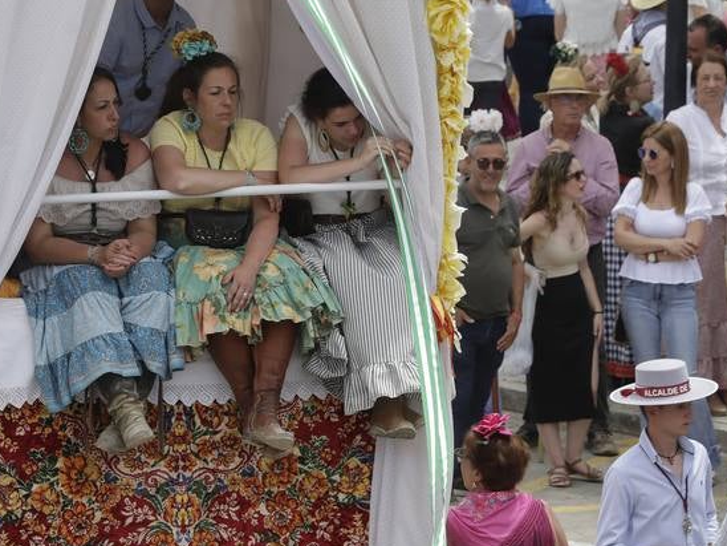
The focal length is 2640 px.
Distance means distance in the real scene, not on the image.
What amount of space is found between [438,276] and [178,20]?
163 centimetres

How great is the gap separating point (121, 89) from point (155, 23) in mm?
271

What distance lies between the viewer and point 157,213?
340 inches

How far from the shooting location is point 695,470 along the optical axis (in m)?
9.04

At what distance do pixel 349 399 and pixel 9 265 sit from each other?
3.84 feet

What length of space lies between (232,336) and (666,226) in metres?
5.41

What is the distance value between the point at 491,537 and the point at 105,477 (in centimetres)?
129

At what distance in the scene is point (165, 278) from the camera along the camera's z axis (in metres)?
8.33

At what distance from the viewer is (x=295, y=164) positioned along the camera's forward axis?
8.55 metres

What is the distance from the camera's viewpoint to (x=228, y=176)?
8440 mm

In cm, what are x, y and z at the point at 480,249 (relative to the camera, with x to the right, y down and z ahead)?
(59, -12, 1330)

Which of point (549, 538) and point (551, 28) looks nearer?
point (549, 538)

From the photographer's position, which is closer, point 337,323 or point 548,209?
point 337,323

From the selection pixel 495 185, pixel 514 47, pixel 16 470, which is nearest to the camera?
pixel 16 470

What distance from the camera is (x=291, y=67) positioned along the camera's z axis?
970 centimetres

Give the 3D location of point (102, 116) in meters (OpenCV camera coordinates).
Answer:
(-0.84, -0.50, 8.45)

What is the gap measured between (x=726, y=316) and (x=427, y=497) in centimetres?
603

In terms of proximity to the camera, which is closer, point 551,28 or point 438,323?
point 438,323

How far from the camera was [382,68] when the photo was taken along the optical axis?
828 centimetres

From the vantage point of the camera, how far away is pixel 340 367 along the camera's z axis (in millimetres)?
8332

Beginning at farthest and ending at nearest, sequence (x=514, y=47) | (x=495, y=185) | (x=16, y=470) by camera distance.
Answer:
1. (x=514, y=47)
2. (x=495, y=185)
3. (x=16, y=470)

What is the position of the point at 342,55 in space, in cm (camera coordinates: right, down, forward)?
(-6, -67, 816)

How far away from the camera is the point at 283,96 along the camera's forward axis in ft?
31.9
